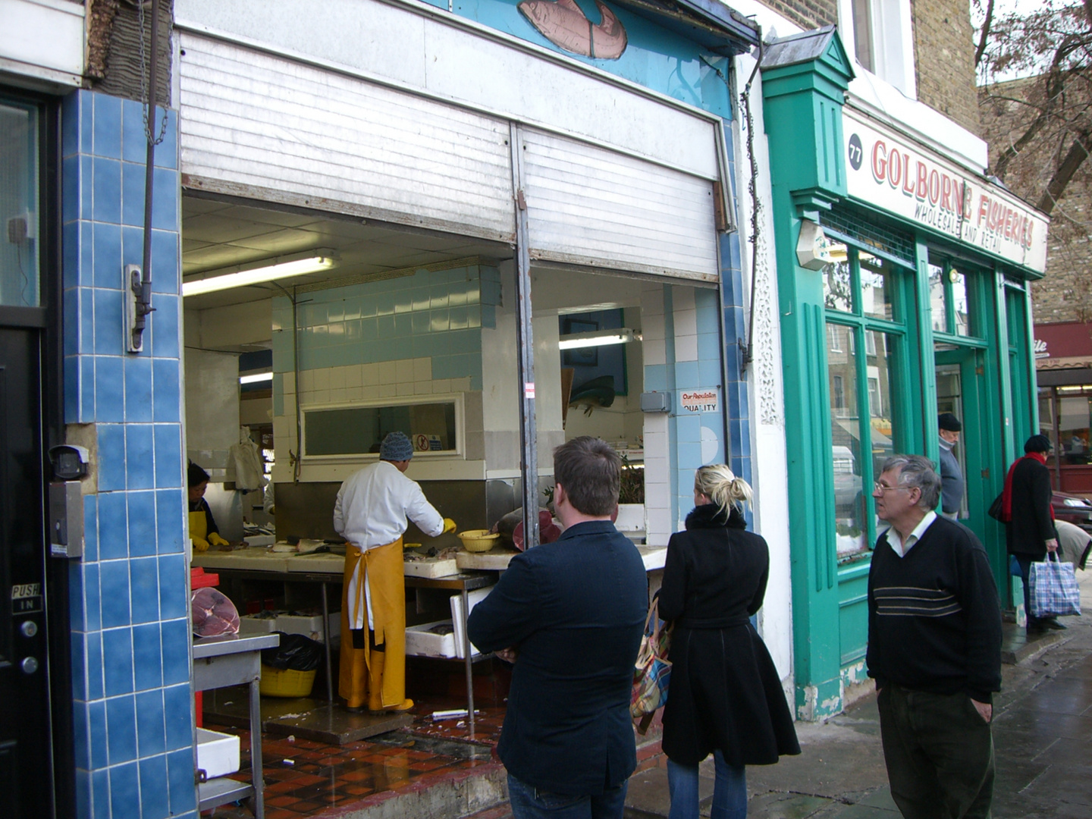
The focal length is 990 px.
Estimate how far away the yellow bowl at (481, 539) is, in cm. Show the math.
Edge pixels: (457, 535), (500, 535)
Actual size ≈ 28.4 cm
Apparent size = 500 - 457 = 43 px
Depth = focal length * actual size / apparent size = 990 * 28.4 / 43 = 653.9 cm
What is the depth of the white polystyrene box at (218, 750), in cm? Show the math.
Edge pixels: (206, 729), (206, 779)
Actual size ≈ 19.8 cm
Apparent size = 779 - 729 = 50 px
Depth = focal length * actual size / apparent size = 990 * 19.8 / 50 = 392.0 cm
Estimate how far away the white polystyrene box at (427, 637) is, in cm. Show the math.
Edge pixels: (405, 639), (454, 639)
Actual size ≈ 31.7 cm
Apparent size = 454 - 405 = 49 px
Depth = focal length * actual size / apparent size = 990 * 31.7 / 49 = 640.5 cm
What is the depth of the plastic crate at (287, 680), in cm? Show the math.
Edge pixels: (260, 679), (312, 685)
Actual size ≈ 36.4 cm
Apparent size = sqrt((312 - 260)^2 + (685 - 679)^2) = 52 px
Depth = focal length * actual size / apparent size = 990 * 36.4 / 52 = 693.0 cm
